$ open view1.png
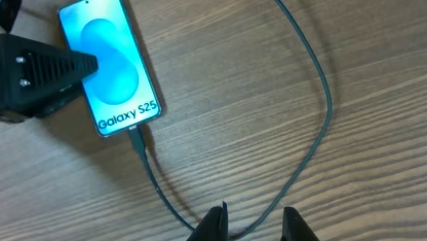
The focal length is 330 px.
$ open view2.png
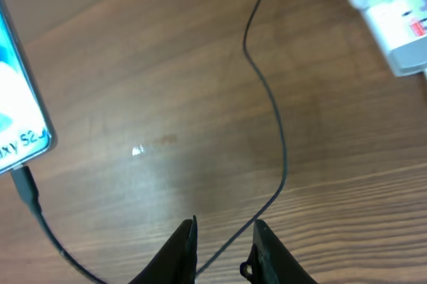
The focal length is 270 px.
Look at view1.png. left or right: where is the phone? Left.
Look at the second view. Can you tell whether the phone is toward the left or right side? Left.
